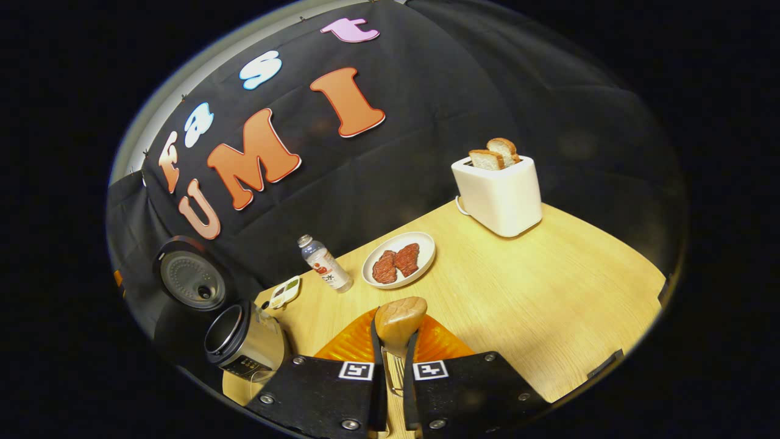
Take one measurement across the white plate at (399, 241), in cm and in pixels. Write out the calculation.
Real span: about 20.8 cm
Edge pixels: (363, 279), (434, 243)
Apparent span = sqrt((434 - 363)^2 + (279 - 243)^2) = 80 px
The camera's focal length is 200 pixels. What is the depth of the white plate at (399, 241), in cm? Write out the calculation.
Depth = focal length * real span / apparent span = 200 * 20.8 / 80 = 52.0 cm
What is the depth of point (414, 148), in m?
0.62
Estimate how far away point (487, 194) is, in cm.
34.5
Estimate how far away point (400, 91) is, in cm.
52.3
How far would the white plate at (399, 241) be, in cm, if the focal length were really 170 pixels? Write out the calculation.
Depth = focal length * real span / apparent span = 170 * 20.8 / 80 = 44.2 cm
